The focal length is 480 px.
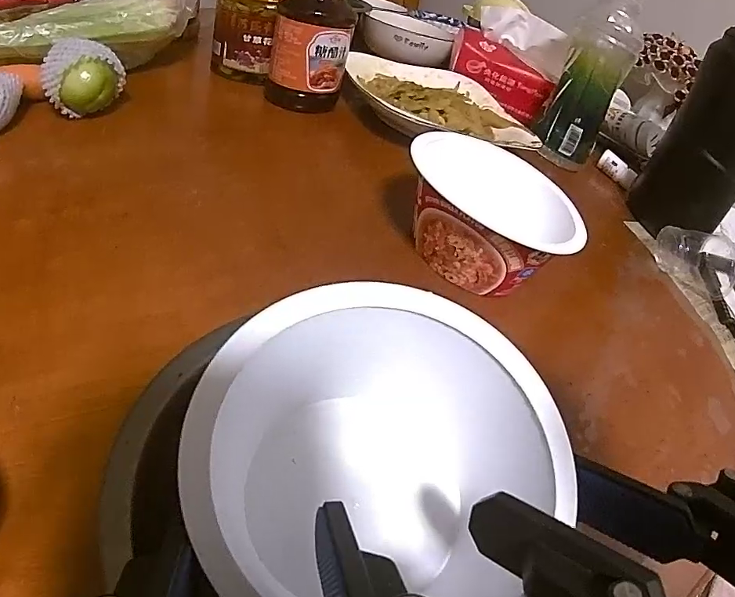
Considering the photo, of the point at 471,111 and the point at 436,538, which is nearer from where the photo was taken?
the point at 436,538

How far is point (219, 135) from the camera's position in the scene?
319 mm

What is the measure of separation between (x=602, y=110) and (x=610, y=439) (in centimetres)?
34.2

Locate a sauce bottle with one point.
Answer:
(313, 46)

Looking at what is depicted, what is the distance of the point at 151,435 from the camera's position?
113mm

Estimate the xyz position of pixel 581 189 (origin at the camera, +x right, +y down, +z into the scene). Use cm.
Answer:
(22.3, -11.9, 45.5)

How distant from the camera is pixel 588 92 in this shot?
410mm

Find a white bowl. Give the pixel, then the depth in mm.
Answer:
[387,426], 148 mm

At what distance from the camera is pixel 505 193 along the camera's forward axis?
0.295 metres

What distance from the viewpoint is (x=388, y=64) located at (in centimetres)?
45.3

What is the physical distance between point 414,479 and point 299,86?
316mm

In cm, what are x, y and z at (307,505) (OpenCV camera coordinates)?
(-1.6, 5.7, 12.4)

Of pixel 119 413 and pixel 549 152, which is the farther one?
pixel 549 152

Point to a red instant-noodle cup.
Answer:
[493, 215]

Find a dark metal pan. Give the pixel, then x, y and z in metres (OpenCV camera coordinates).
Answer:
[152, 410], at (-0.058, 0.030, 0.118)

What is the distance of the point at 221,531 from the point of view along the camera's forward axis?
0.091 m

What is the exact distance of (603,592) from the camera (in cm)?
8.0

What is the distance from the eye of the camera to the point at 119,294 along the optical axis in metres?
0.196

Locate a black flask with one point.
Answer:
(720, 121)

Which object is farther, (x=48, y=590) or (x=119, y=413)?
(x=119, y=413)

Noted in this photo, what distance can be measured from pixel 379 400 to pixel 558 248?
139 millimetres

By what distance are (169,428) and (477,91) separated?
1.532 ft
